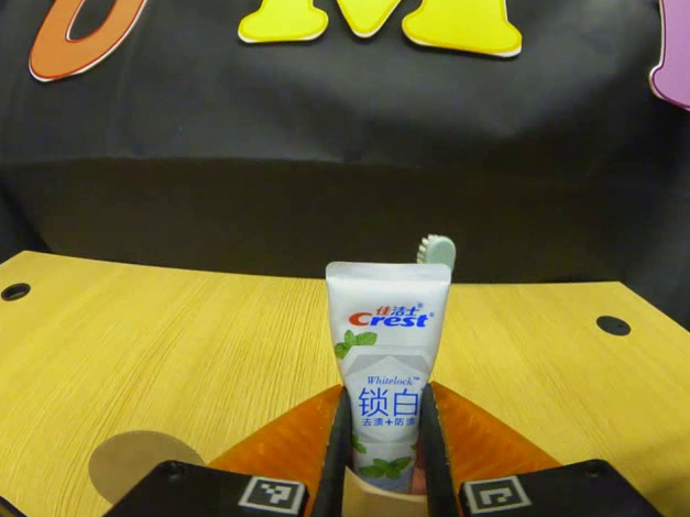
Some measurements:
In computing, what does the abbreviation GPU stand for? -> Graphics processing unit
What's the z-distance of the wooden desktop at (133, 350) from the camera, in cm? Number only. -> 27.9
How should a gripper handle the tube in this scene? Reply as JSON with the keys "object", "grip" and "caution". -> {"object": "toothpaste tube", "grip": "hold it gently by both sides and lift it straight up", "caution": "avoid squeezing hard, since the tube is soft and the contents could be forced out"}
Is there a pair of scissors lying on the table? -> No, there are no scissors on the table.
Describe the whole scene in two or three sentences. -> A gripper with orange and black fingers reaches toward a white Crest toothpaste tube standing upright, with the head of a toothbrush showing behind it. They are on a light wooden surface that also has a flat round brown patch at the lower left. Behind the surface is a black backdrop decorated with colourful cut-out letters.
